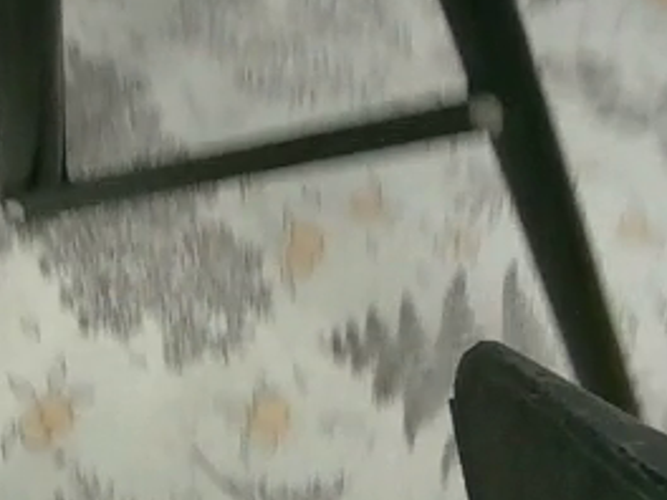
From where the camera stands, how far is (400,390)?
0.325 m

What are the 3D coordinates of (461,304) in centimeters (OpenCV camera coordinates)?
(3.7, 1.7, 34.5)

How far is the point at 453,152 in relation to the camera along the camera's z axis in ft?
1.230

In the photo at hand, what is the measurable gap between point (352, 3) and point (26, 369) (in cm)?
18.5

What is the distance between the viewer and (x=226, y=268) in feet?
1.095

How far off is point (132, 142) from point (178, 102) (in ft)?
0.076

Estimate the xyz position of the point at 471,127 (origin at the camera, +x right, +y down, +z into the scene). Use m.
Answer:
(0.025, -0.023, 0.209)

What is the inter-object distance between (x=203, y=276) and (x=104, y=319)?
3.3 cm

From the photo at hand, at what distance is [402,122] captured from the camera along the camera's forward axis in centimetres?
21.7

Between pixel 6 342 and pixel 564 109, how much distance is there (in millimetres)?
209

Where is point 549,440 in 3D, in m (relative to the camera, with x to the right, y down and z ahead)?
(0.022, 0.020, 0.118)

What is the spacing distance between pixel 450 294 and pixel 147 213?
97mm

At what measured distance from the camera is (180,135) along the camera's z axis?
1.169ft

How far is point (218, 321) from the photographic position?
32.4 cm

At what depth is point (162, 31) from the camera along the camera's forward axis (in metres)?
0.378

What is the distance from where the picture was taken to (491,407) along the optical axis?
13.8 cm

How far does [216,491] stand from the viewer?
0.297m
